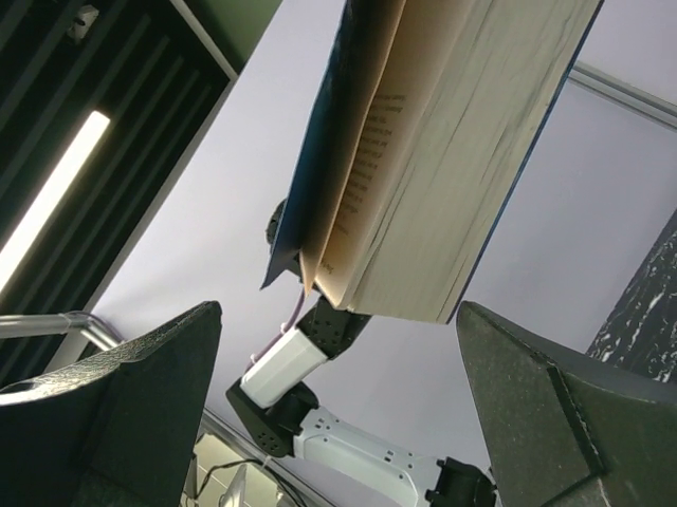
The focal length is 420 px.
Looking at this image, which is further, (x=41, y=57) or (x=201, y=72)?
(x=201, y=72)

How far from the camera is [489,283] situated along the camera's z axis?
834 millimetres

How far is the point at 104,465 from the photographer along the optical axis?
77 mm

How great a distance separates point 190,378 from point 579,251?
86.0 centimetres

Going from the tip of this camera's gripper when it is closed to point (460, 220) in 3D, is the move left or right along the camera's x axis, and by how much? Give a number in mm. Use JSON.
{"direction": "right", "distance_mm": 43}

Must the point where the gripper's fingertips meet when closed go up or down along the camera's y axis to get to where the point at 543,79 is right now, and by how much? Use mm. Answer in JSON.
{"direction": "up", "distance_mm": 80}

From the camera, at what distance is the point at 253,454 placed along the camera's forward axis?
0.851 meters

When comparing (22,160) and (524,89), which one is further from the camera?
(22,160)

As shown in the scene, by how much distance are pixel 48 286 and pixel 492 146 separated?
2.525 metres

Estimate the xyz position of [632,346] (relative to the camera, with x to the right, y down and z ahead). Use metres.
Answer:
(0.416, 0.128, 0.589)

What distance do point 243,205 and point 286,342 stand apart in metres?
0.522

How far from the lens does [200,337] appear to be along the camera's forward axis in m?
0.128

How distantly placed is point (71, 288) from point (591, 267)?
2449mm

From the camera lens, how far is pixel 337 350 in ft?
1.446

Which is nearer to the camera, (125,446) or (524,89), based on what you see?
(125,446)

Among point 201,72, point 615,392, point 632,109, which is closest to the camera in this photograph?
point 615,392

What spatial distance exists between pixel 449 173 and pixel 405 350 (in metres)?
0.747

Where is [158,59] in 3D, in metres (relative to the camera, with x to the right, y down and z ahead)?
(-0.919, -0.989, 2.042)

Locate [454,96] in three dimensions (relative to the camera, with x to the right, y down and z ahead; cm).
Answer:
(3.6, -5.2, 13.2)

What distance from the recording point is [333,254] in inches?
6.65

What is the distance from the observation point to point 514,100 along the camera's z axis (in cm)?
13.6

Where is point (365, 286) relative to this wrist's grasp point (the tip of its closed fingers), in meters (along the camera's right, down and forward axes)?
(0.010, -0.009, 0.001)

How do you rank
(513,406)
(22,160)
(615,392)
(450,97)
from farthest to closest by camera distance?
(22,160), (450,97), (513,406), (615,392)

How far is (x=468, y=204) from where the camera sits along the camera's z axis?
0.472 feet

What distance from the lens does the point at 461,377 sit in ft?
2.709

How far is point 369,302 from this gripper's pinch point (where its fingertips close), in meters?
0.012

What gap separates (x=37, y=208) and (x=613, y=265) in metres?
2.098
